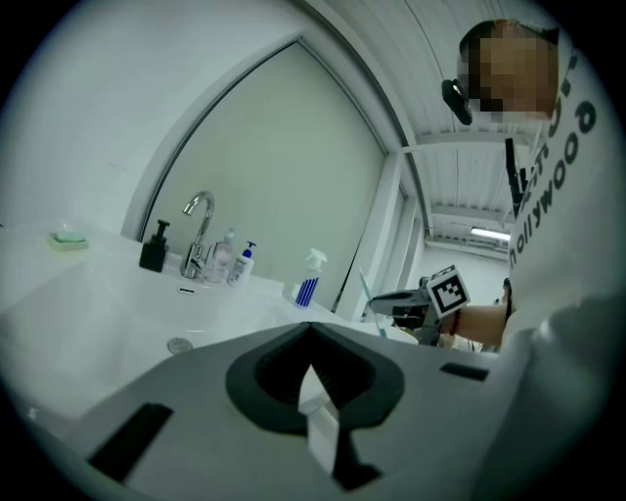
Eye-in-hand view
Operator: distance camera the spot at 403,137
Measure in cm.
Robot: 146.2
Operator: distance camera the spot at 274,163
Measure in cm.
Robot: 74.8
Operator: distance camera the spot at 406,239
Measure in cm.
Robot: 209.8
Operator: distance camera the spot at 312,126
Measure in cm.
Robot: 85.1
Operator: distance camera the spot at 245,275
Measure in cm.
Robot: 48.0
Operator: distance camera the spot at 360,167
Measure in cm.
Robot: 129.2
